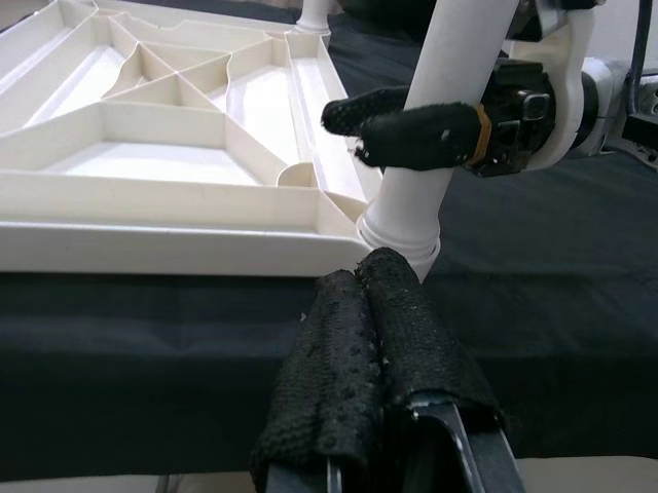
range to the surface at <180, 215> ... 23.2 cm
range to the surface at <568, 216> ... 37.1 cm
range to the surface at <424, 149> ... 17.6 cm
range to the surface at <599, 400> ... 25.9 cm
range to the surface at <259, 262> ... 20.7 cm
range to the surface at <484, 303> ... 26.0 cm
